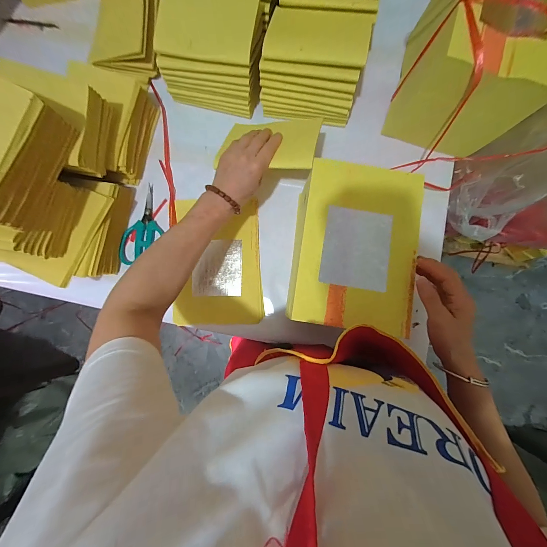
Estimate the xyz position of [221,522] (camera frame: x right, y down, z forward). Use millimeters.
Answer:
(-28, 134, 146)

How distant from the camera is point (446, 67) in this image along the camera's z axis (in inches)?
13.24

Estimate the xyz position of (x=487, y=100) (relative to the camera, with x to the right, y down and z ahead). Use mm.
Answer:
(296, -241, 346)

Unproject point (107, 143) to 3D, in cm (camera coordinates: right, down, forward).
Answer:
(-27.9, -22.0, 42.7)

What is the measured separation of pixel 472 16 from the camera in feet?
1.010

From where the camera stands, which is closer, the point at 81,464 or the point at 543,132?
the point at 81,464

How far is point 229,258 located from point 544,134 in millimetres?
548

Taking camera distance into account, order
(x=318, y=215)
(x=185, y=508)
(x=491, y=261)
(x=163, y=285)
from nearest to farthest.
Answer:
(x=185, y=508), (x=163, y=285), (x=318, y=215), (x=491, y=261)

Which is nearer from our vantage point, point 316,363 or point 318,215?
point 316,363

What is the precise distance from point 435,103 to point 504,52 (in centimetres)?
8.6

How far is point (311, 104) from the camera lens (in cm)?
45.1

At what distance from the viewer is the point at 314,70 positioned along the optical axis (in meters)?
0.402

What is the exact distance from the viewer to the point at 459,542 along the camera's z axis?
148 mm

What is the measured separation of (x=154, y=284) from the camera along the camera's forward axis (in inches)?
11.90

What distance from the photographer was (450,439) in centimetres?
19.4

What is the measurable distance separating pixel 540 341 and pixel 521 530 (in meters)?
1.732

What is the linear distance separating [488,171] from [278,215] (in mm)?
414

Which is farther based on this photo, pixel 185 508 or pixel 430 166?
pixel 430 166

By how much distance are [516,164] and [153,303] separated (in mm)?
677

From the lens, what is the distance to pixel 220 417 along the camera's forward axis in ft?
0.637

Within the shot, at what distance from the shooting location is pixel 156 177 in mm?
493

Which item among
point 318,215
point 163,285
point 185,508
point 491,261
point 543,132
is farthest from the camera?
point 491,261
